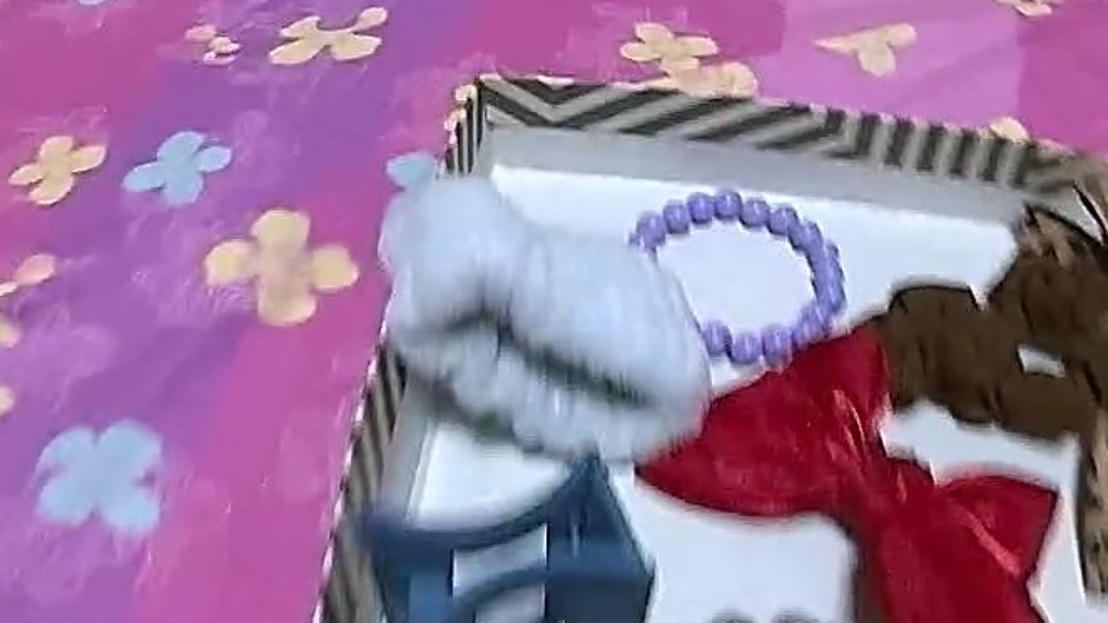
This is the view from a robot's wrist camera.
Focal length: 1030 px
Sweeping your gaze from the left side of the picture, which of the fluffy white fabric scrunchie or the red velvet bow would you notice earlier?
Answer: The fluffy white fabric scrunchie.
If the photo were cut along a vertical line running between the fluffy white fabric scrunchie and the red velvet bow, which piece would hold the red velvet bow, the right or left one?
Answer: Right.
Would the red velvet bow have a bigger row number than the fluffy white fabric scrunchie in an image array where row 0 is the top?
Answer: Yes.
